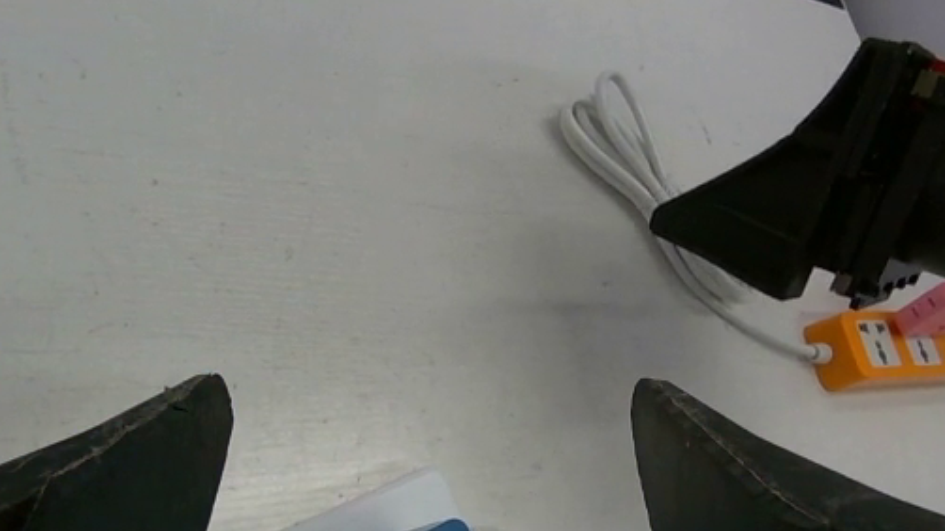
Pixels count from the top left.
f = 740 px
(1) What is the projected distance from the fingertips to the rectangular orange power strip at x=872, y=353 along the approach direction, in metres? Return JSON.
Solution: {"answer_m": 0.213}
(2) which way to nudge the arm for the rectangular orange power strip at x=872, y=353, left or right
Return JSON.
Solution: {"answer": "right"}
